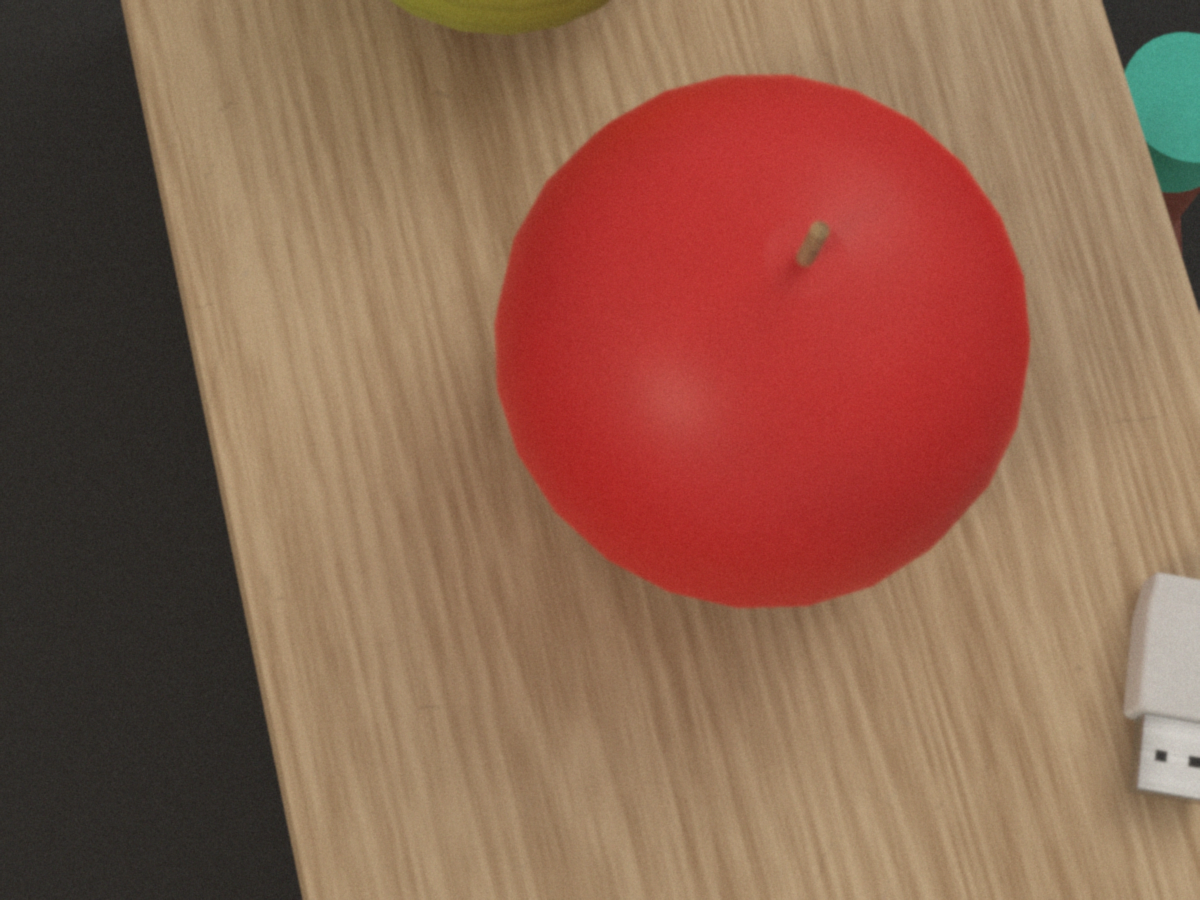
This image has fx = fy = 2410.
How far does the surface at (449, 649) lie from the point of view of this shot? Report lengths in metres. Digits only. 0.371
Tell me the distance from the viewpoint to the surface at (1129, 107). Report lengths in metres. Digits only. 0.408
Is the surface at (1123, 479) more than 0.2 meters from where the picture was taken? yes
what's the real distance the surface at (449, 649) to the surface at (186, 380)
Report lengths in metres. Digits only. 0.358
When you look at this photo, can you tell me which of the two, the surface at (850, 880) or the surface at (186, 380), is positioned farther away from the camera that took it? surface at (186, 380)
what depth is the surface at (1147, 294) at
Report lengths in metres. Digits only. 0.399
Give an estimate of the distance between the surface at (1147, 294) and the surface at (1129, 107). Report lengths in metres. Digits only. 0.034
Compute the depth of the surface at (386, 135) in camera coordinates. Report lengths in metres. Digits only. 0.393
